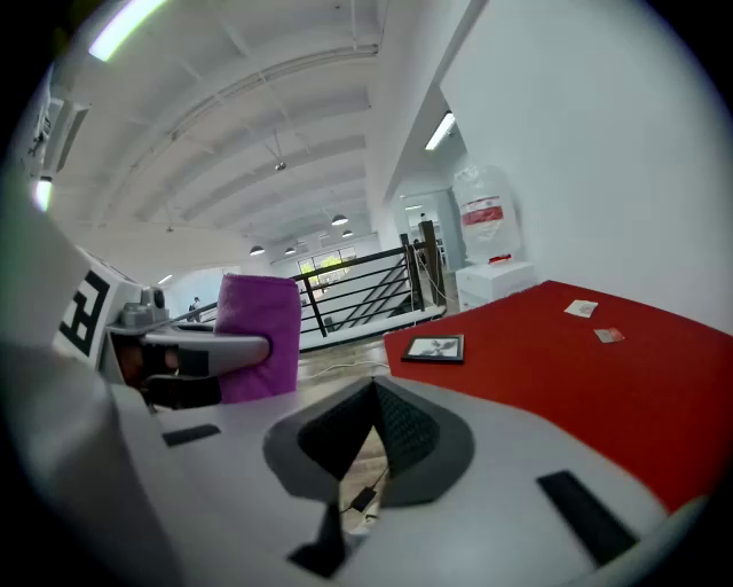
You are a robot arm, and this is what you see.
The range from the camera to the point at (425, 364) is 0.40 meters.
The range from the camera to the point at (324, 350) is 2.29 meters.
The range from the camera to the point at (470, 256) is 0.77 meters.
